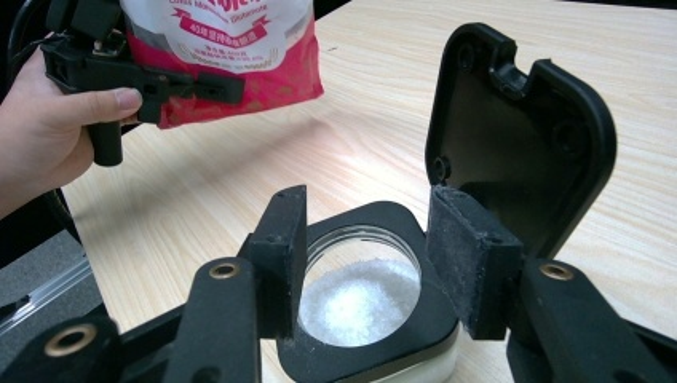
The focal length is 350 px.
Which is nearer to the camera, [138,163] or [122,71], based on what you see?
[122,71]

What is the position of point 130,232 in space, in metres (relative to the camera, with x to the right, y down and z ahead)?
(-0.196, 0.039, 0.326)

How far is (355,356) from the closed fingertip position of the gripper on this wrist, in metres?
0.056

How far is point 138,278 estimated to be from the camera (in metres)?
0.284

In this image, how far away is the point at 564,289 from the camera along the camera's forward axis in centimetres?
6.2

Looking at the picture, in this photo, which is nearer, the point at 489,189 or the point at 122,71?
the point at 489,189

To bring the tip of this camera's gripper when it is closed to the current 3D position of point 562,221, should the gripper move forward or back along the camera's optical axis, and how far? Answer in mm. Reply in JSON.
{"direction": "back", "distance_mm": 22}

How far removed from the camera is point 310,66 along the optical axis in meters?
0.317

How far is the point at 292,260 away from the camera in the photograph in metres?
0.076

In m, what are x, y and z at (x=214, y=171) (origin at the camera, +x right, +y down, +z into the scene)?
(-0.128, -0.020, 0.360)

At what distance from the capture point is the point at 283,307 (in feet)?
0.246

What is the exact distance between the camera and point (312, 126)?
0.373 meters

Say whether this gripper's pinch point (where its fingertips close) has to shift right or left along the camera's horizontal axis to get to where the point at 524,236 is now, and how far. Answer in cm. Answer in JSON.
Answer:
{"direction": "right", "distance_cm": 4.9}

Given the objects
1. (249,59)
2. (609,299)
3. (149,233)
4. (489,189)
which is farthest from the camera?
(149,233)

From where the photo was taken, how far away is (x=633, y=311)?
0.614 ft

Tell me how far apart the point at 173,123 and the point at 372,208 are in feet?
0.725

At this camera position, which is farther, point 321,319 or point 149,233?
point 149,233

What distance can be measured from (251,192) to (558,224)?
10.69 inches

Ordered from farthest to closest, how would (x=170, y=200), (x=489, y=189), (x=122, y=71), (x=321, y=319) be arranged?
(x=170, y=200)
(x=122, y=71)
(x=321, y=319)
(x=489, y=189)

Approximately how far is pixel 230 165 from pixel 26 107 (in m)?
0.163

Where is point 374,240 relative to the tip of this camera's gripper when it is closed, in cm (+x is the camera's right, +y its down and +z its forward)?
(0.9, 1.7, 5.5)

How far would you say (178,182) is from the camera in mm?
361

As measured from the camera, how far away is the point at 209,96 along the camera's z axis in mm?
289

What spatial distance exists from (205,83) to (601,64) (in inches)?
14.63

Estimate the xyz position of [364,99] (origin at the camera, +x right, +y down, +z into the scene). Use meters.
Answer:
(0.030, -0.102, 0.386)

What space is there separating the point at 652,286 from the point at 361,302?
0.170 meters

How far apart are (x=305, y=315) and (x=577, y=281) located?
0.381ft
